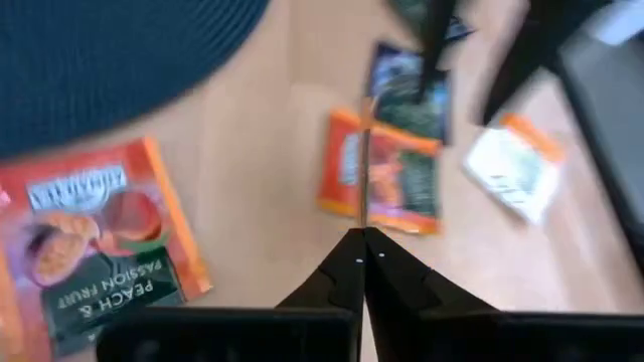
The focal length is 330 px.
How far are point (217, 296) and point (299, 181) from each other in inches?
2.68

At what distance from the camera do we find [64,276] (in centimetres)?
11.8

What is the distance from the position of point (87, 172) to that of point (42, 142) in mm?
22

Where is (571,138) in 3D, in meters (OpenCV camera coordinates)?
(0.224, -0.041, 0.293)

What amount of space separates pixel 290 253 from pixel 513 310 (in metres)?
0.14

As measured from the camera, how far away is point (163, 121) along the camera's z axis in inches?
6.16

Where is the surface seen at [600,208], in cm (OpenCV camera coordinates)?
(23.1, 2.1, 27.0)

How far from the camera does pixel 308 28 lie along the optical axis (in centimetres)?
21.8

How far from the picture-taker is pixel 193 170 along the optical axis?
0.503 ft

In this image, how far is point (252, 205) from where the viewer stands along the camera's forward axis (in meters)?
0.16

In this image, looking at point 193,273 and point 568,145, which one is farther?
point 568,145

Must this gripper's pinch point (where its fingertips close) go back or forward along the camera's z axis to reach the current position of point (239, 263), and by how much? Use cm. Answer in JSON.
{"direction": "forward", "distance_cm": 3.6}

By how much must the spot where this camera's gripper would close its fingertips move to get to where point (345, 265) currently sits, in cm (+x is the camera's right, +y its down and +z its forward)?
(-0.5, 0.0, -3.6)

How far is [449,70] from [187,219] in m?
0.23

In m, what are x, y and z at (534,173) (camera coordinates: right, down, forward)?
(0.160, -0.008, 0.246)

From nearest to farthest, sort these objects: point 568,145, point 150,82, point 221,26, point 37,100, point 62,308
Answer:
point 62,308 → point 37,100 → point 150,82 → point 221,26 → point 568,145

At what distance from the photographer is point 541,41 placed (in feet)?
0.30

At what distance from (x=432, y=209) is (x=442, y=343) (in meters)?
0.16

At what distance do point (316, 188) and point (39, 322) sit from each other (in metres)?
0.12

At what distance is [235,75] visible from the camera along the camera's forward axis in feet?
0.60

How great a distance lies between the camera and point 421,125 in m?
0.22

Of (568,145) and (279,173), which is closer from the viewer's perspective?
(279,173)

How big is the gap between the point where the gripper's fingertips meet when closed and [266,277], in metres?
0.06

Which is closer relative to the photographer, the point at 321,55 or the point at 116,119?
the point at 116,119

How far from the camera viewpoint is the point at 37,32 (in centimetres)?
14.8

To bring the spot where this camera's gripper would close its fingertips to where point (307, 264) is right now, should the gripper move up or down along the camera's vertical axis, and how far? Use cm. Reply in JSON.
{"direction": "down", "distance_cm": 2.0}

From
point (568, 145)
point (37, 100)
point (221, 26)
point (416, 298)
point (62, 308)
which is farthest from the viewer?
point (568, 145)
